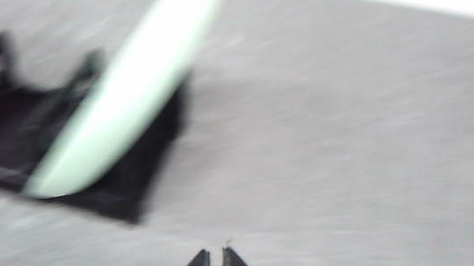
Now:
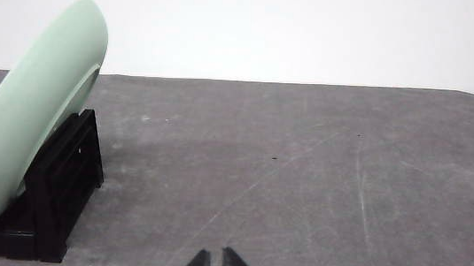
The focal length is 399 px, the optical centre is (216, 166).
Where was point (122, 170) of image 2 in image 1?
[208, 114]
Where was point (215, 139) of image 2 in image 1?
[312, 82]
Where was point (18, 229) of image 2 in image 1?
[106, 191]
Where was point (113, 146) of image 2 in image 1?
[199, 80]
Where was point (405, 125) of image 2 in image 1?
out of view
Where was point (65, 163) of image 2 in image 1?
[153, 133]
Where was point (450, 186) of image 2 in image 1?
out of view
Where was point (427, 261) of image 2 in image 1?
out of view
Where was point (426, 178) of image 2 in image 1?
out of view
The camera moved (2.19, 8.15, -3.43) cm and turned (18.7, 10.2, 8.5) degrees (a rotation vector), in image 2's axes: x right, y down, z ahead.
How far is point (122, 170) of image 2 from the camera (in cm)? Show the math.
Same point in image 1: (208, 114)
Lens distortion: small
Without the rotation = (208, 114) rotated by (-18.7, -10.2, -8.5) degrees = (137, 253)
Disparity in y = 253 - 170 = 83 px
Pixels from centre = 253 - 166 = 87 px
Depth = (focal length * move down - pixels from centre * move ahead) / disparity = (399 * 8.15 - 87 * (-3.43)) / 83 = (3251.85 - (-298.41)) / 83 = 3550.26 / 83 = 42.8 cm
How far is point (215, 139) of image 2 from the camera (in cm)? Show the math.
Same point in image 1: (312, 82)
Lens distortion: small
Without the rotation = (312, 82) rotated by (-18.7, -10.2, -8.5) degrees = (234, 206)
Disparity in y = 206 - 139 = 67 px
Pixels from centre = 206 - 166 = 40 px
Depth = (focal length * move down - pixels from centre * move ahead) / disparity = (399 * 8.15 - 40 * (-3.43)) / 67 = (3251.85 - (-137.2)) / 67 = 3389.05 / 67 = 50.6 cm
